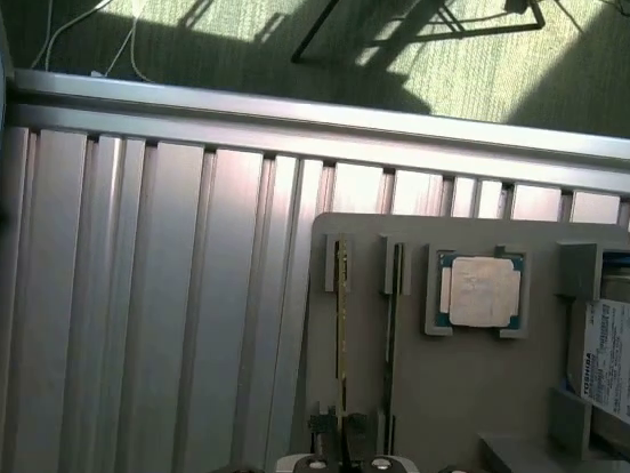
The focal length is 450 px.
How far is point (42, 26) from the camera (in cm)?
112.0
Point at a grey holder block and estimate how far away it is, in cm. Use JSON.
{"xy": [580, 257], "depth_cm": 26.9}
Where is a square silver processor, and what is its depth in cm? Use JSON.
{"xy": [482, 286], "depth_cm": 27.9}
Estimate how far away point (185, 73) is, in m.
1.112
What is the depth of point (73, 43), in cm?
111.8
